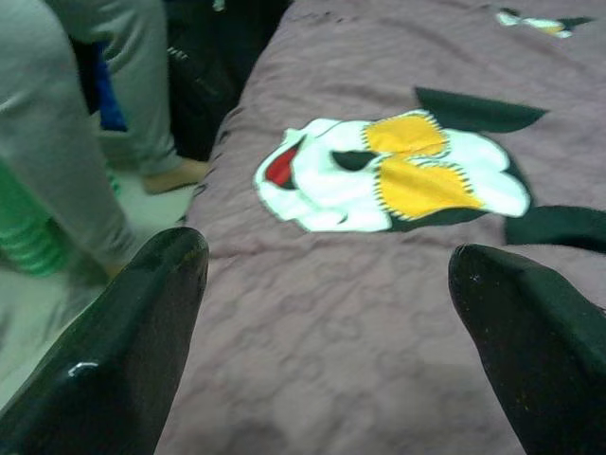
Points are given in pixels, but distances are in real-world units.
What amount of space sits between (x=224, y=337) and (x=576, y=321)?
138 mm

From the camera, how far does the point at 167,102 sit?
0.893m

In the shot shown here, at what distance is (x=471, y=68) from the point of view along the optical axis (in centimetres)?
41.0

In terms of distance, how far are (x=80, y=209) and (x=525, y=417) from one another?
2.331 ft

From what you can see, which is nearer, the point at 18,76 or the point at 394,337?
the point at 394,337

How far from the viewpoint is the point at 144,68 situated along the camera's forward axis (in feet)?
2.627

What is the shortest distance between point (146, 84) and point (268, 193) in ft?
2.261

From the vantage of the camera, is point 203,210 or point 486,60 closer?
point 203,210

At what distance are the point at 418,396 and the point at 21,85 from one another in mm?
589

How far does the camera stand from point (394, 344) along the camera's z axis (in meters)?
0.153

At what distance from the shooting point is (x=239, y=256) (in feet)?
0.726

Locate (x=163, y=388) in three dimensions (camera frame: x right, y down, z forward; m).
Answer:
(-0.026, 0.031, 0.073)

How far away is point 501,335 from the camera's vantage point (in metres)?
0.078

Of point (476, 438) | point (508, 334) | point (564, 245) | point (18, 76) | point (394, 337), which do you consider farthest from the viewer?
point (18, 76)

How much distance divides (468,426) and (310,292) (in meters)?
0.082

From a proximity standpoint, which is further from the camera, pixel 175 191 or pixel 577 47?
pixel 175 191

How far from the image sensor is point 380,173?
271mm

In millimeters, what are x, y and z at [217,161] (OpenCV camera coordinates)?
(-78, -59, 351)

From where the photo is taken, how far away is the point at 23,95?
0.501 m

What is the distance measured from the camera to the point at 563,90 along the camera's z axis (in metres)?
0.359

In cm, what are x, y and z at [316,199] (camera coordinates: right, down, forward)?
(0.9, -1.8, 25.9)

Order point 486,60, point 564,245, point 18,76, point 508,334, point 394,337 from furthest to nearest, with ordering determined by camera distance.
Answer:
1. point 18,76
2. point 486,60
3. point 564,245
4. point 394,337
5. point 508,334

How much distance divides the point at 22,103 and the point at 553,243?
0.606 metres
